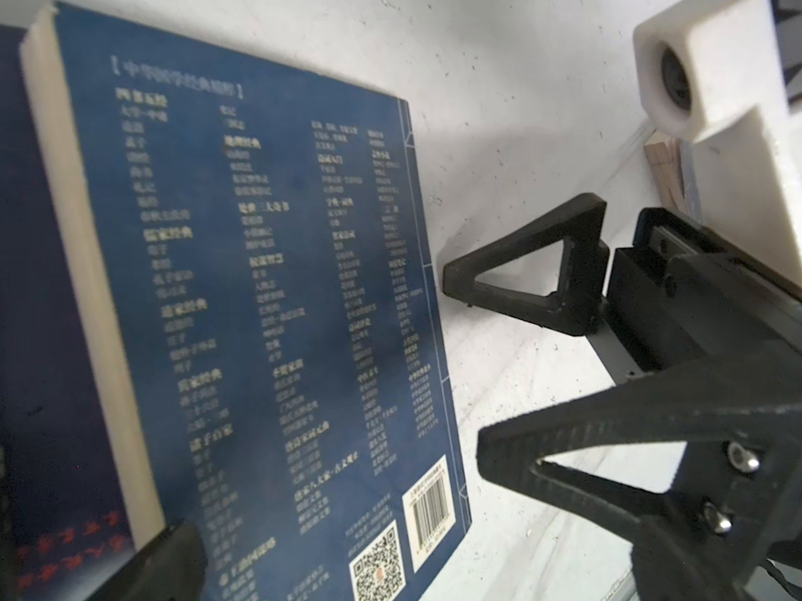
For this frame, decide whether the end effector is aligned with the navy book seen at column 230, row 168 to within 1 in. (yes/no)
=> no
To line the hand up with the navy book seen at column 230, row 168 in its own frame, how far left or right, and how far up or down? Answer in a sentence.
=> The alignment correction needed for the navy book seen at column 230, row 168 in gripper coordinates is 1.9 in left and 2.4 in up.
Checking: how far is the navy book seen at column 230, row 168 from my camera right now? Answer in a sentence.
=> The navy book seen at column 230, row 168 appears at a camera distance of 4.7 in.
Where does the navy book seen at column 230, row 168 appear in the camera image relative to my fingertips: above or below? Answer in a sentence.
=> The navy book seen at column 230, row 168 appears above the fingertips in the camera image.
